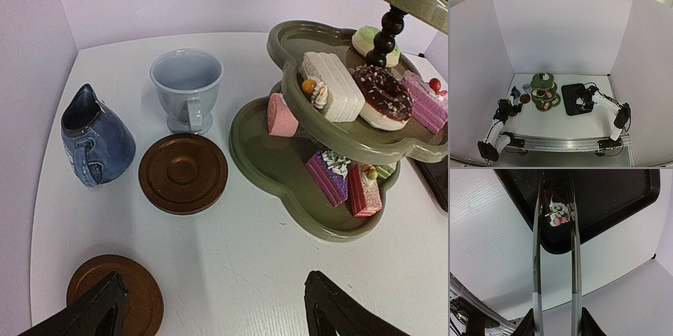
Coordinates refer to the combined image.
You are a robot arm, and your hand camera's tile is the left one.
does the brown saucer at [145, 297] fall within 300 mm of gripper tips Yes
